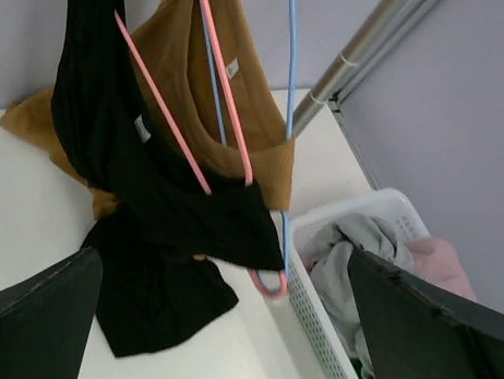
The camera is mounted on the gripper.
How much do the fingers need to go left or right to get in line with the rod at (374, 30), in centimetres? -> right: 13.0 cm
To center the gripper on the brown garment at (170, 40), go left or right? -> left
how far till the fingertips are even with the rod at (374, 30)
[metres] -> 0.297 m
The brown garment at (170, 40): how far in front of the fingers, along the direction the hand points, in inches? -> 12.7 in
